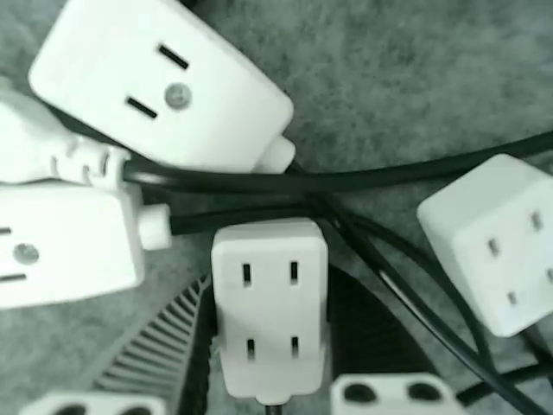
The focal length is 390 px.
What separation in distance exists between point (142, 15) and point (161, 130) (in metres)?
0.021

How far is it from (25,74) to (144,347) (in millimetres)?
73

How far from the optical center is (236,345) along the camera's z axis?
0.105m

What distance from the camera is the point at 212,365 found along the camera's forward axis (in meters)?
0.127

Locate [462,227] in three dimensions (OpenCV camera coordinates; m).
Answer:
(0.048, 0.005, 0.100)

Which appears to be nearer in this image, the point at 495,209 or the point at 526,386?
the point at 495,209

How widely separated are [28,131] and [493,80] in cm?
11.8

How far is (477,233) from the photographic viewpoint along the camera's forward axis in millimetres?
98

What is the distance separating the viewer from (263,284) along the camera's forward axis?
100 millimetres

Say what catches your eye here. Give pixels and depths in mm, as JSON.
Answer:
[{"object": "large white outlet", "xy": [165, 86], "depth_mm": 77}, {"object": "small white socket block", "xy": [270, 332], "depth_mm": 104}, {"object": "white cube tap", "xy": [501, 243], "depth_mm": 98}]

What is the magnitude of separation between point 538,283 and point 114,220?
0.109m

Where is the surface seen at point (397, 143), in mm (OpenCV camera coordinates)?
(35, -18, 111)

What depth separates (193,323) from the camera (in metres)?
0.093

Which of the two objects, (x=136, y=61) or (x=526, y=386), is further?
(x=526, y=386)

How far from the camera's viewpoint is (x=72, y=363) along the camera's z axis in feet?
0.400

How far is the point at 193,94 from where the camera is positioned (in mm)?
79

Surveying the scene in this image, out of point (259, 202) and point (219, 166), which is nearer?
point (219, 166)

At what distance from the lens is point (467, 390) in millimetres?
139
